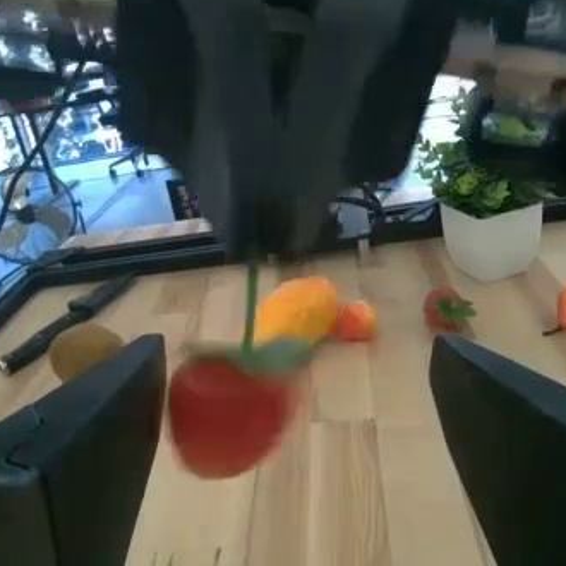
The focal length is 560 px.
left or right from the jaws to the red strawberry at (x=227, y=415)	left
the red strawberry at (x=227, y=415) vert. offset from the gripper's centerline, wrist cam (cm; use signs: + is down)	0.5
